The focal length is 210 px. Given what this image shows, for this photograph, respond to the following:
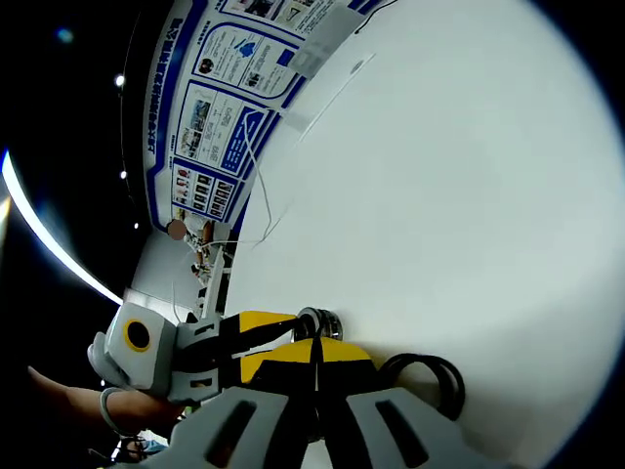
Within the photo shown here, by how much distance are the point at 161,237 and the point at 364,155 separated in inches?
189.69

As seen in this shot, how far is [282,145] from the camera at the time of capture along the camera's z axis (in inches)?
23.99

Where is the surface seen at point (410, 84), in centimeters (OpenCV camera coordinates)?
(9.2, -15.4, 14.3)

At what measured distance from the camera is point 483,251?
0.069 m

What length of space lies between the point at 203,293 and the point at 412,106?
3374 mm

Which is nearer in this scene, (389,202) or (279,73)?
(389,202)

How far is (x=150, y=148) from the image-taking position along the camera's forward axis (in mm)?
1999

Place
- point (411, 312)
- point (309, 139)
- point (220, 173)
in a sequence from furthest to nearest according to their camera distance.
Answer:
point (220, 173)
point (309, 139)
point (411, 312)

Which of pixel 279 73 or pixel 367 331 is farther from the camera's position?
pixel 279 73

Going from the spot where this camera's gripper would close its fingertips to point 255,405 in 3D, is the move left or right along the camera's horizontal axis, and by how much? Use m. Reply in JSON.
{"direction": "left", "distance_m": 0.024}

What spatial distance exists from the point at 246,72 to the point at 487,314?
7.510 feet

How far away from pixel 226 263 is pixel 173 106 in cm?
199.0

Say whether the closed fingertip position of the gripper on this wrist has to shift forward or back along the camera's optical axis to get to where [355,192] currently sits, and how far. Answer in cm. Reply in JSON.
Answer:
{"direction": "forward", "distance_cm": 4.9}

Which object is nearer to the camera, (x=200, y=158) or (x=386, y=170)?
(x=386, y=170)

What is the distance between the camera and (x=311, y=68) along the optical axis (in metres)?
0.697

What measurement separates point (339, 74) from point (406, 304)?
51.6 cm

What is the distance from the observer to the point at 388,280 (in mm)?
115

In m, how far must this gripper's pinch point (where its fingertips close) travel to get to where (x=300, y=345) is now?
0.038

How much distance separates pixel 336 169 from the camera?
22.3 cm

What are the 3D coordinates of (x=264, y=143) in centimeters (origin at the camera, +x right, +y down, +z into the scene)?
(-62.6, -118.2, 222.5)

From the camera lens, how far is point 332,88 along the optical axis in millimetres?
375

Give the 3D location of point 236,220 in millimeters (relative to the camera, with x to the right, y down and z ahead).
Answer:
(-1402, -378, 3447)

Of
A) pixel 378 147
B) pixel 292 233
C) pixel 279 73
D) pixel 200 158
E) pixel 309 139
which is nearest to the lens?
pixel 378 147

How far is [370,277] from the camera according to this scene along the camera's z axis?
12.9 centimetres

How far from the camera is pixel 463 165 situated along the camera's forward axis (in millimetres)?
87

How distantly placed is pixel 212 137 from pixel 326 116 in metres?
2.388

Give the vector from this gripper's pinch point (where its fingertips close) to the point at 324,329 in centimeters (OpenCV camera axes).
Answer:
(0.2, -0.3, 0.4)
